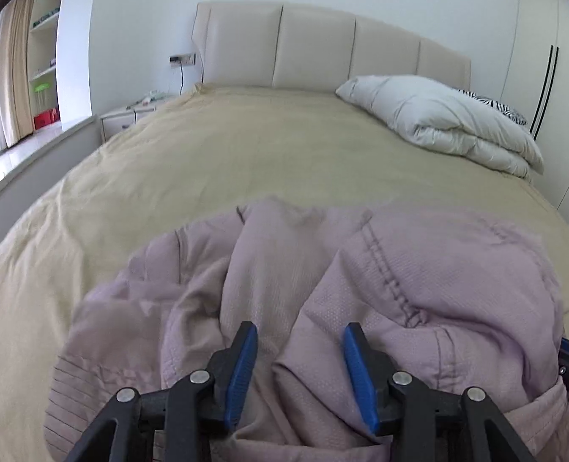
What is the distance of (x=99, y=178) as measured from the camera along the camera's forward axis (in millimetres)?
411

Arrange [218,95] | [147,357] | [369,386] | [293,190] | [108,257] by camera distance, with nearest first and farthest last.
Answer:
1. [369,386]
2. [147,357]
3. [108,257]
4. [293,190]
5. [218,95]

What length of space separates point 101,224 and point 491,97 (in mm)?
2470

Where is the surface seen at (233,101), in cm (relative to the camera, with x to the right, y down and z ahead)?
(-22.4, -56.1, 101.1)

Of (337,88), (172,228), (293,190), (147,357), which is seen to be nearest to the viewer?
(147,357)

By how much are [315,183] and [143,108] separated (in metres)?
1.368

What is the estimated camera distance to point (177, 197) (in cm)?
36.6

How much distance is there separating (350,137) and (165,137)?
51.0 cm

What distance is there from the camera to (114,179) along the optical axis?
40.4 cm

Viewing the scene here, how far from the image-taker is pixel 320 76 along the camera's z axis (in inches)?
52.78

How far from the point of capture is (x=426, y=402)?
0.054 metres

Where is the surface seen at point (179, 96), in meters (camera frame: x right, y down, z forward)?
(-0.543, -0.706, 1.141)

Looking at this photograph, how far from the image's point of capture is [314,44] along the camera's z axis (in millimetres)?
1233

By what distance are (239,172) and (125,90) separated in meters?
1.687

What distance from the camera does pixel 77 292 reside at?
20.3 centimetres

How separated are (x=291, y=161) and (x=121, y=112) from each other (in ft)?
4.513

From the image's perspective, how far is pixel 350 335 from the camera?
0.328 feet

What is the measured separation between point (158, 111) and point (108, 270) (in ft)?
2.941

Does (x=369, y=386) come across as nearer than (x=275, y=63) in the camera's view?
Yes

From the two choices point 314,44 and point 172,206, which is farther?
point 314,44

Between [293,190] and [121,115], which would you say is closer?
[293,190]

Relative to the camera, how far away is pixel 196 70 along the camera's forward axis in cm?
139.9

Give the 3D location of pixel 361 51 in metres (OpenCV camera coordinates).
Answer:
(0.433, -1.100, 1.247)
